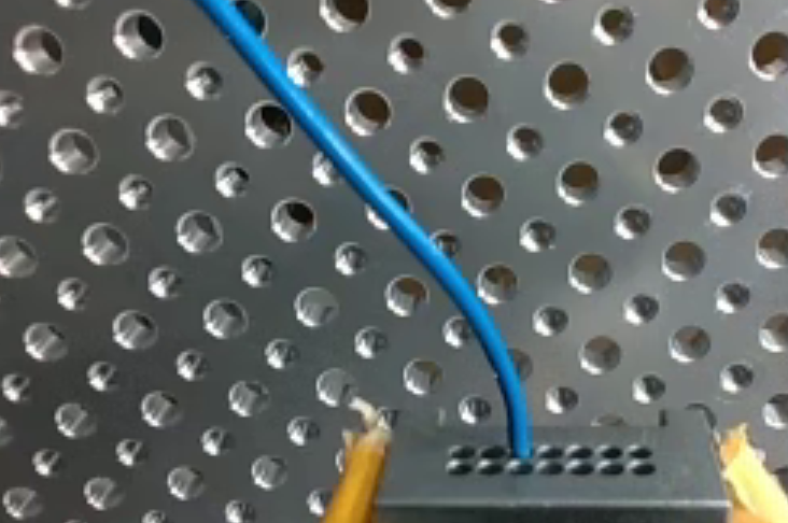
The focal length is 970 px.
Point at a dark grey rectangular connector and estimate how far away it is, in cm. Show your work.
Position in the image: (615, 505)
Endpoints: (378, 505), (723, 490)
Size in the image = √((723 − 378)² + (505 − 490)²) = 345 px
Real size ≈ 4.1 cm
Depth = focal length × real size ÷ size in the image = 970 × 4.1 ÷ 345 = 11.5 cm
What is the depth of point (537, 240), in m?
0.209
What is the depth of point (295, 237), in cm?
20.6
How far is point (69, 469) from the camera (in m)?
0.229
